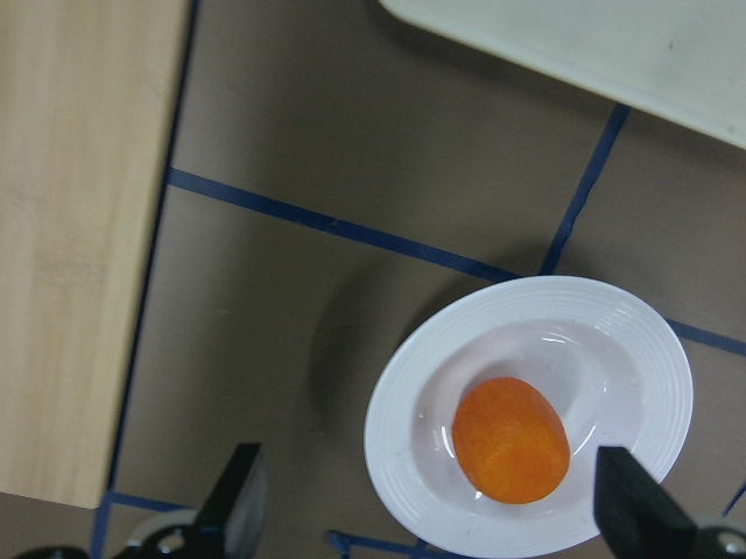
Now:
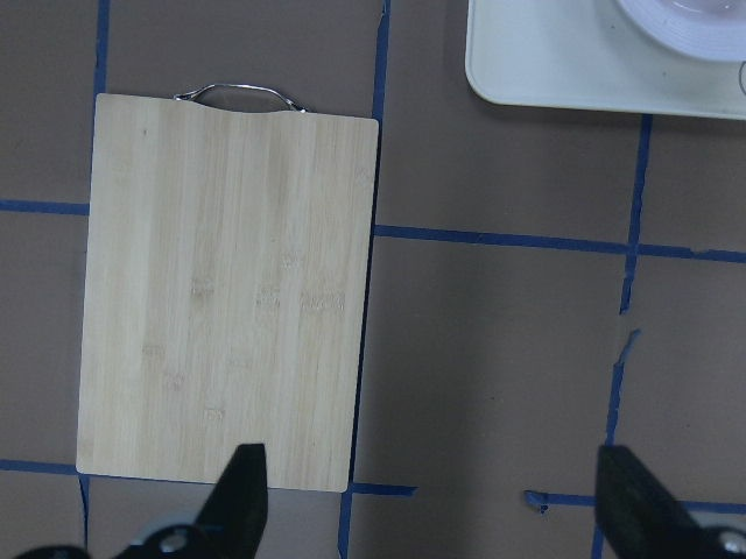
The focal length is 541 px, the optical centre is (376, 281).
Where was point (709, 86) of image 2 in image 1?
[725, 81]
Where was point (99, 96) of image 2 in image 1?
out of view
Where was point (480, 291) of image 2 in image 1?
[317, 299]
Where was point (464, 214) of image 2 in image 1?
[315, 187]
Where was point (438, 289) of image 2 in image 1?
[257, 285]
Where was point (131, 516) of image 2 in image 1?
out of view
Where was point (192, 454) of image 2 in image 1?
out of view
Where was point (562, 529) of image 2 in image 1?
out of view
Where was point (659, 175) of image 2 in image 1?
[608, 194]
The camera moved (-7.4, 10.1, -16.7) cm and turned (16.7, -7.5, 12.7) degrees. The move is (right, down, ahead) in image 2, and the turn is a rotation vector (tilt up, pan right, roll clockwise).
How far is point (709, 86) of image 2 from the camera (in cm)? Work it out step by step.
Match in image 1: (725, 81)
Lens distortion: small
With the camera's turn undone = (725, 81) rotated by (-16.7, 7.5, -12.7) degrees = (761, 158)
Parallax in y = 158 - 86 = 72 px
Pixels from centre = 158 - 281 = -123 px
Depth = (focal length · move down - pixels from centre · move ahead) / parallax = (541 · 10.1 - (-123) · (-16.7)) / 72 = (5464.1 - 2054.1) / 72 = 3410 / 72 = 47.4 cm
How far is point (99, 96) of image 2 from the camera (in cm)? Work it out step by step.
Match in image 1: out of view, so can't triangulate
Estimated depth ≈ 46.4 cm
